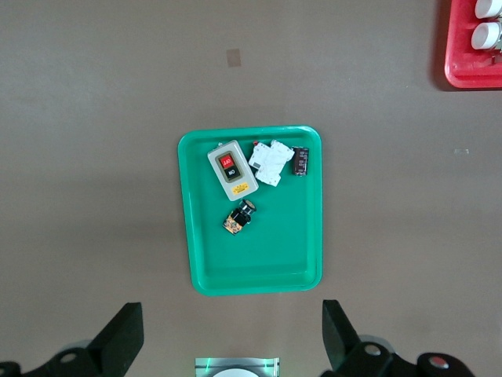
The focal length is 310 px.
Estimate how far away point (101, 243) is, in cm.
62.2
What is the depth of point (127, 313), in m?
0.135
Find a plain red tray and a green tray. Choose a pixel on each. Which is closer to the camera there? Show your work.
Plain red tray: pixel (471, 68), depth ≈ 56.1 cm
Green tray: pixel (274, 255), depth ≈ 63.5 cm
Compare the depths: 56.1 < 63.5
Closer: plain red tray
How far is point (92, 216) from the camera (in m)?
0.608
